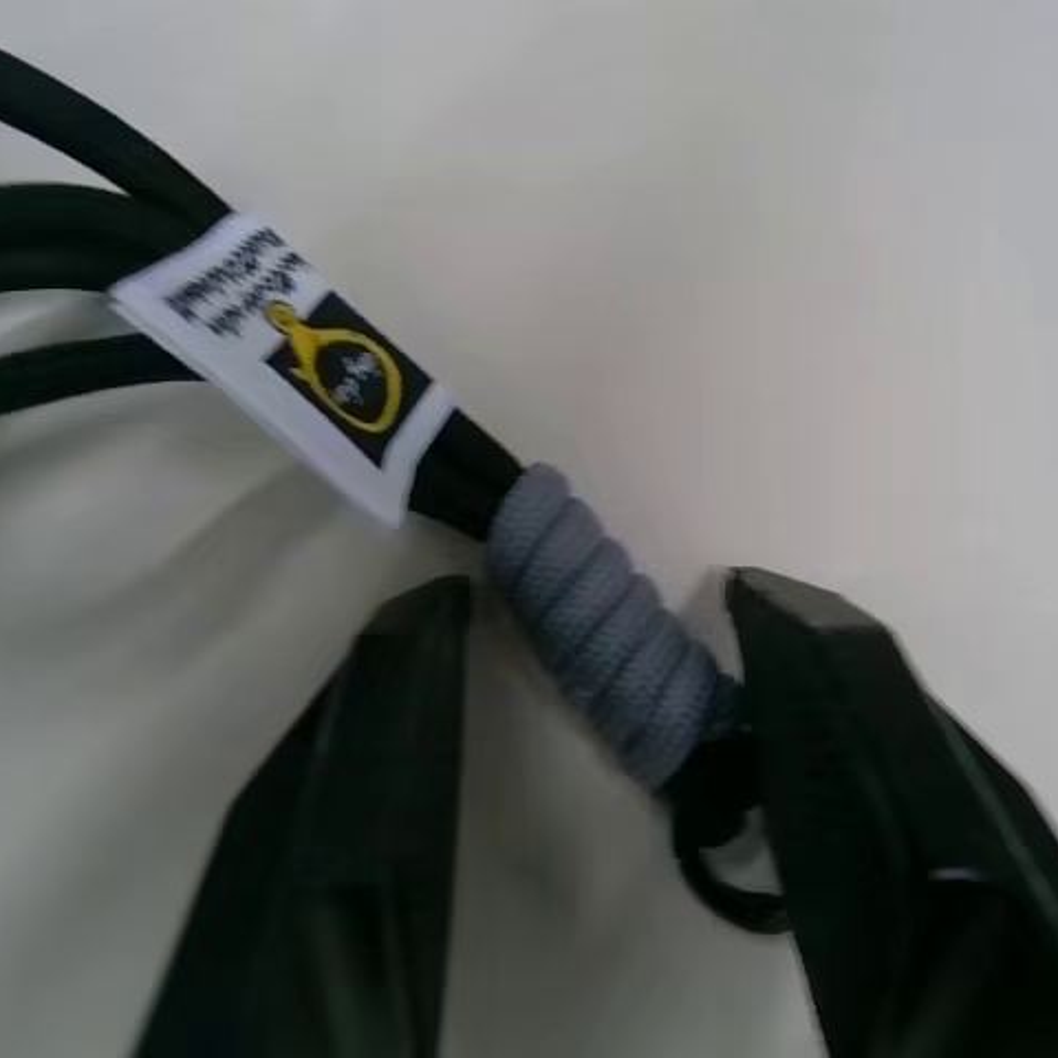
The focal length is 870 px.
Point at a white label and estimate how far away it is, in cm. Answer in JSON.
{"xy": [239, 307], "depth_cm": 7.9}
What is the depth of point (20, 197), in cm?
8.0
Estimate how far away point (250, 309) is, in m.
0.08
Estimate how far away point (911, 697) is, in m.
0.07
